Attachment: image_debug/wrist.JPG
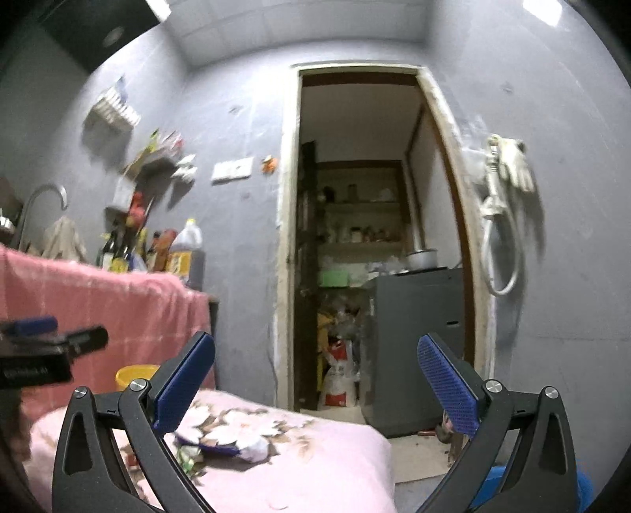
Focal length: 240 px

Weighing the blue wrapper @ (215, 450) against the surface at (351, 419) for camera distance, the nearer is the blue wrapper @ (215, 450).
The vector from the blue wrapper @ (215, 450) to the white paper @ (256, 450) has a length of 5.1 cm.
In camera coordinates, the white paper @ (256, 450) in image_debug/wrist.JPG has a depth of 21.8 cm.
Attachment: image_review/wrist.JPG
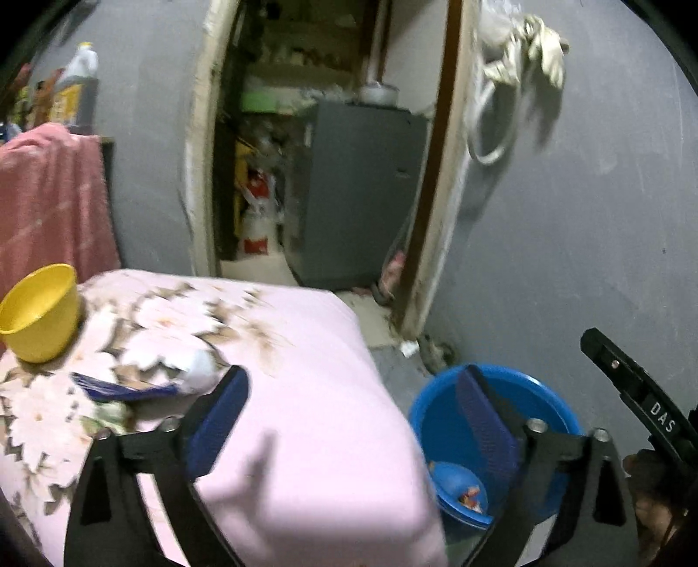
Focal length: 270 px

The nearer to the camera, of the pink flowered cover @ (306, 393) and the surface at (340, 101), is the pink flowered cover @ (306, 393).
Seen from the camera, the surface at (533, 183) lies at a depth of 56.7 cm.
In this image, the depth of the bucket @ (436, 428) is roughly 40.7 cm.
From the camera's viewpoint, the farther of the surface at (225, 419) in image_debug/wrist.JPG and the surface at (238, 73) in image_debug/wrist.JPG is the surface at (238, 73) in image_debug/wrist.JPG.
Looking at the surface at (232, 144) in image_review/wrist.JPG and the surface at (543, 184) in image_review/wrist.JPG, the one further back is the surface at (232, 144) in image_review/wrist.JPG.
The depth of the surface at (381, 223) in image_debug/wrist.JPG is 211.3 cm.
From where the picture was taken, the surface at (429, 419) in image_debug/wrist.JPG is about 94.2 cm away.
